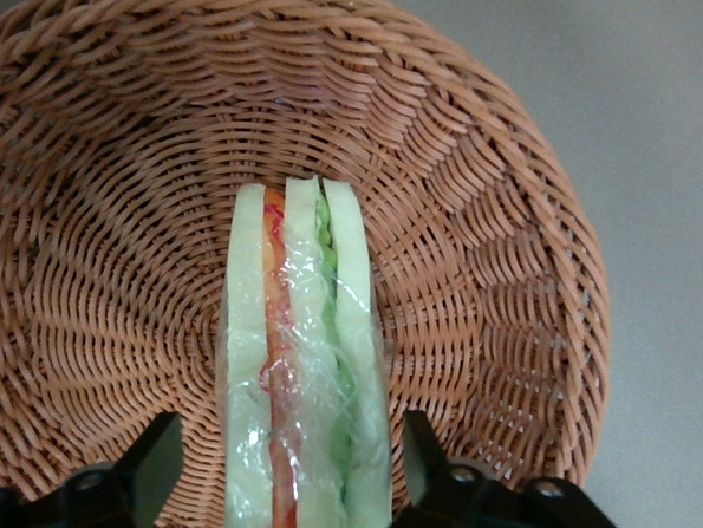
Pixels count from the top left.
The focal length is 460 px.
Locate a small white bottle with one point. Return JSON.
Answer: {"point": null}
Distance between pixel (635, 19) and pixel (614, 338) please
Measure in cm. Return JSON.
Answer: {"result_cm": 14.5}
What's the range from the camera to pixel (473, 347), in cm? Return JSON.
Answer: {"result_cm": 21.4}
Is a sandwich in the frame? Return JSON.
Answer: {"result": true}
